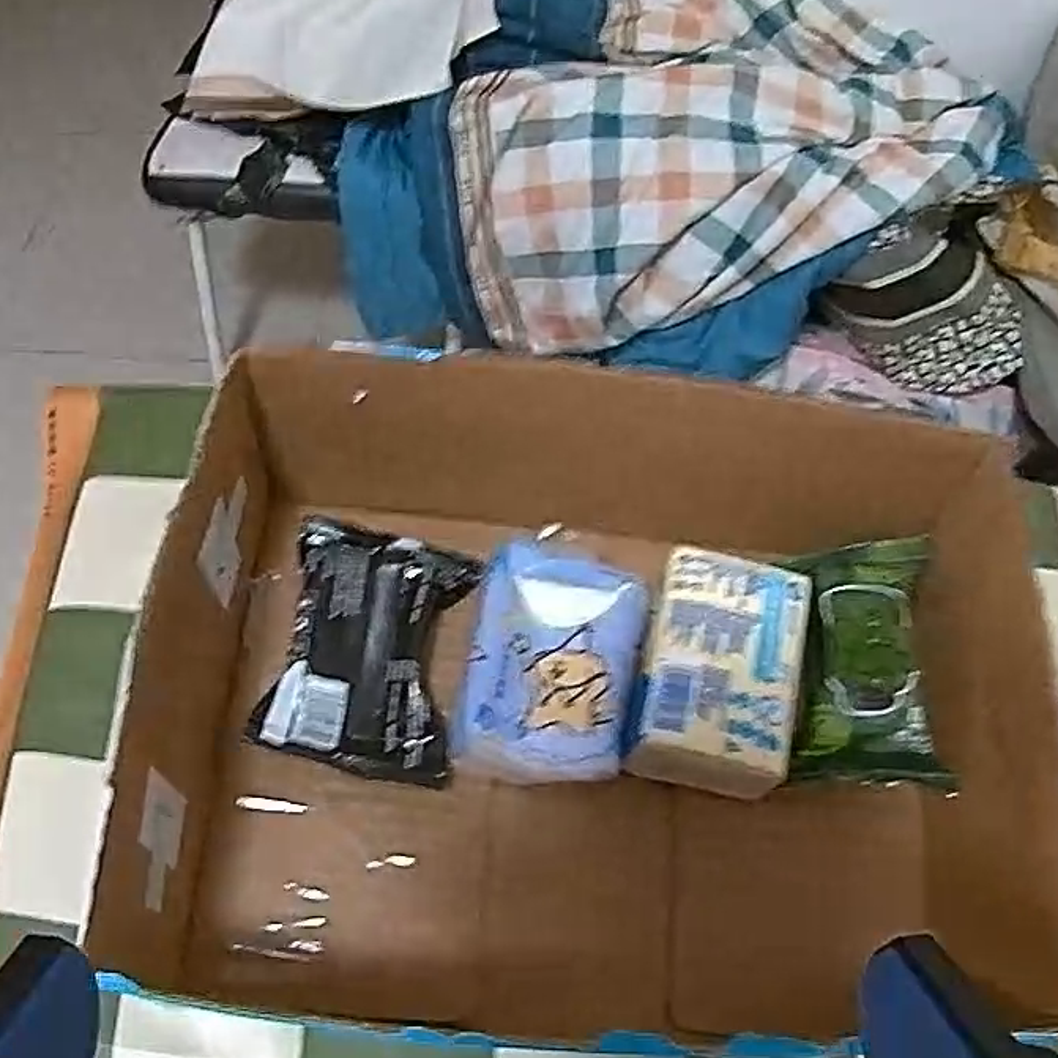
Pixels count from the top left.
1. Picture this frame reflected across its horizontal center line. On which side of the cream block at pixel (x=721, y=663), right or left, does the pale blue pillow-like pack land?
Left
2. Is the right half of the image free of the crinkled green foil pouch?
No
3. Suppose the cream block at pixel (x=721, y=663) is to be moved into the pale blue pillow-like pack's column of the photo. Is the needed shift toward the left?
Yes
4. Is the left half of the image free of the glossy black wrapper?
No
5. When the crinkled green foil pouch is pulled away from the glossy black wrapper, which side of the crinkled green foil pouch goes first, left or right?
Right
